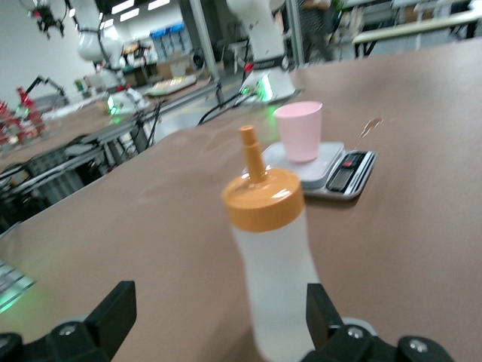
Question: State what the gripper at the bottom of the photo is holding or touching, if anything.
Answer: nothing clearly; a squeeze bottle is between its fingers

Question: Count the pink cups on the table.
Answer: There is one pink cup.

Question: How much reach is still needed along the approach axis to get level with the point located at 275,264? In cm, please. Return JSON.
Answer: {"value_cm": 2.9}

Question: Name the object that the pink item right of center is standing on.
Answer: a digital scale

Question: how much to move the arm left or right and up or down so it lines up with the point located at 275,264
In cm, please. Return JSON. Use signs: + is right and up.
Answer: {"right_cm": 3.3, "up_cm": 0.2}

